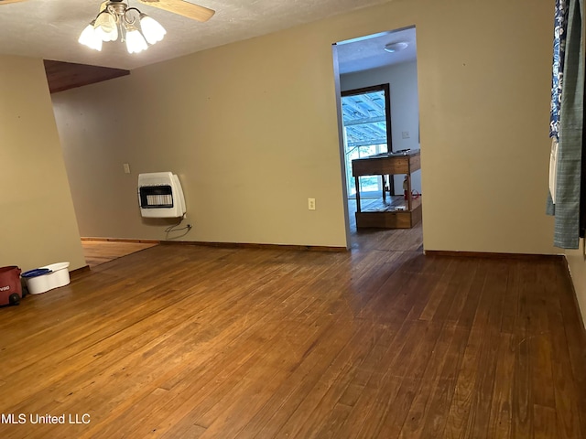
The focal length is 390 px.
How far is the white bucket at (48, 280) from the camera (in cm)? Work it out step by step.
Edge pixels: (22, 276), (69, 263)
Physical size ~ 43.6 cm
Size in the image = sqrt((69 - 22)**2 + (276 - 263)**2) = 49 px
Depth = focal length * physical size / size in the image = 390 * 43.6 / 49 = 347.0 cm
